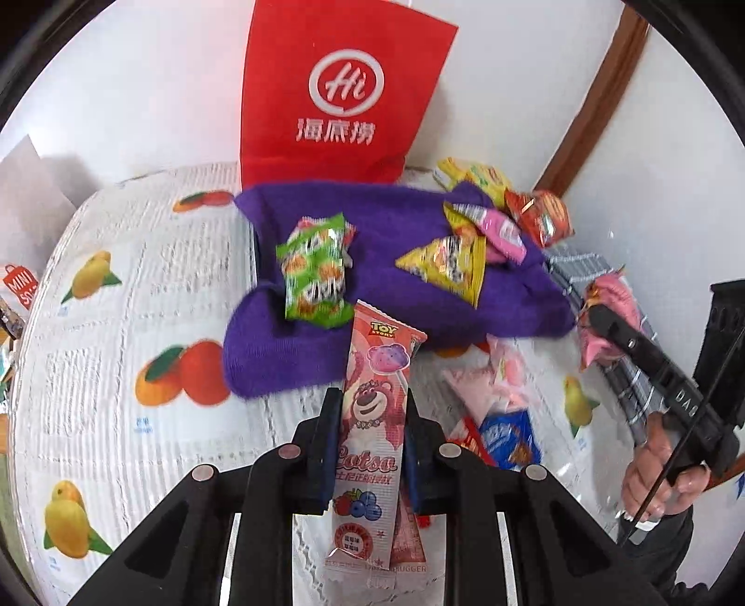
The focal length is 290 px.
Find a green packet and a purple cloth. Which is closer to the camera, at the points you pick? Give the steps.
Green packet: at (311, 259), depth ≈ 20.0 cm
Purple cloth: at (270, 354), depth ≈ 17.0 cm
Comparison: 17.0 < 20.0
Closer to the camera: purple cloth
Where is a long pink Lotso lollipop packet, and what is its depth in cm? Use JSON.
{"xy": [384, 346], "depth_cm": 11.8}
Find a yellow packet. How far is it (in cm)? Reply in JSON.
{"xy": [451, 264], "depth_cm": 25.9}
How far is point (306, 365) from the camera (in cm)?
18.3
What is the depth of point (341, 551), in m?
0.070
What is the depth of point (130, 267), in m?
0.211
